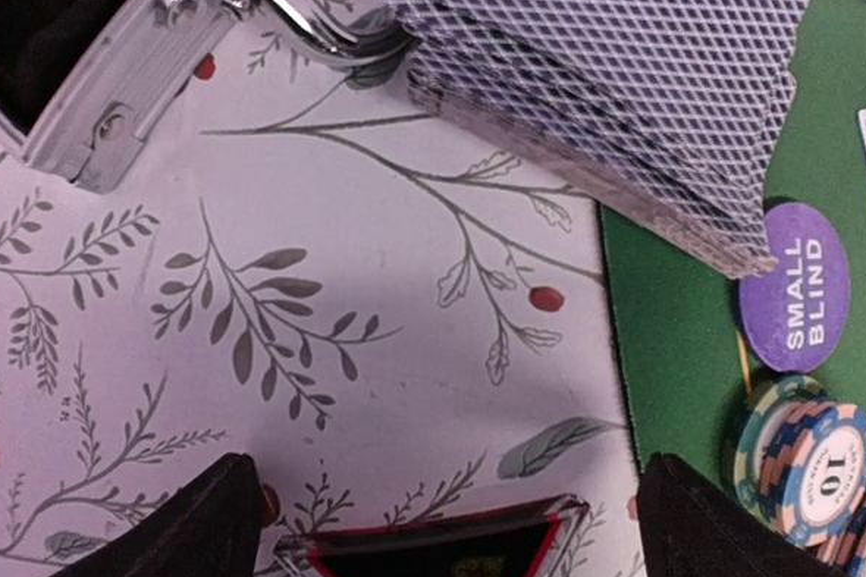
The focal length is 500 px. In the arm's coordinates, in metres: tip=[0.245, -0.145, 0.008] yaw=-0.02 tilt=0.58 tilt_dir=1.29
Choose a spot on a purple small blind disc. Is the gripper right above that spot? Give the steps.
Purple small blind disc: at (794, 307)
Where the gripper would land: (445, 474)
Error right in the picture ≈ 0.092 m
Error up in the picture ≈ 0.033 m
Picture right, in the arm's axes = (cos(yaw), sin(yaw)) = (cos(-0.02), sin(-0.02)) = (1.000, -0.020)
Picture up, in the arm's axes = (-sin(yaw), cos(yaw)) = (0.020, 1.000)
Move = error right × picture right + error up × picture up = 0.092 × (1.000, -0.020) + 0.033 × (0.020, 1.000) = (0.093, 0.031) m
Target = tip + move = (0.245, -0.145) + (0.093, 0.031) = (0.338, -0.114) m
Distance to move = √(0.093² + 0.031²) = 0.098 m
Lined up (within 0.02 m)? 0.098 ≥ 0.02, so no
